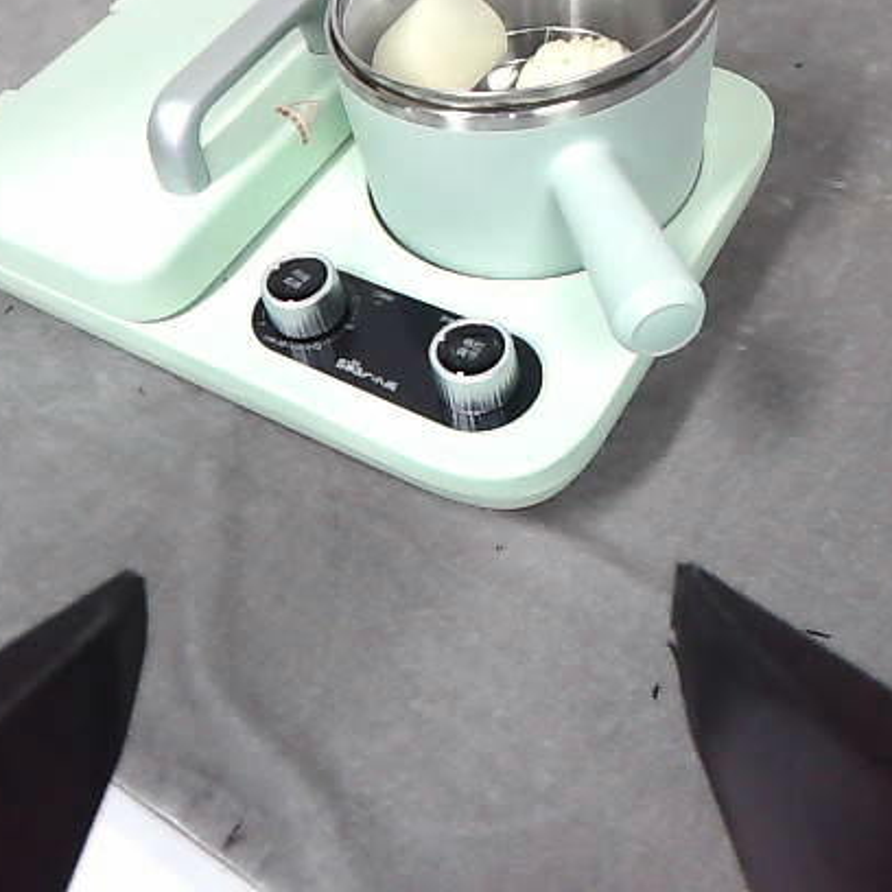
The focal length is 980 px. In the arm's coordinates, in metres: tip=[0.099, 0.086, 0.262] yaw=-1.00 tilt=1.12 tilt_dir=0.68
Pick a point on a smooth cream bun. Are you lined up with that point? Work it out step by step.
Smooth cream bun: pixel (436, 40)
Spot straight below the gripper: below the image
Error right in the image ≈ -0.011 m
Error up in the image ≈ 0.323 m
Image right, in the arm's axes = (cos(yaw), sin(yaw)) = (cos(-1.00), sin(-1.00)) = (0.540, -0.841)
Image up, in the arm's axes = (-sin(yaw), cos(yaw)) = (0.841, 0.540)
Move = error right × image right + error up × image up = -0.011 × (0.540, -0.841) + 0.323 × (0.841, 0.540) = (0.266, 0.184) m
Target = tip + move = (0.099, 0.086) + (0.266, 0.184) = (0.365, 0.270) m
Length of the move = √(0.266² + 0.184²) = 0.323 m
Lined up (within 0.02 m)? 0.323 ≥ 0.02, so no
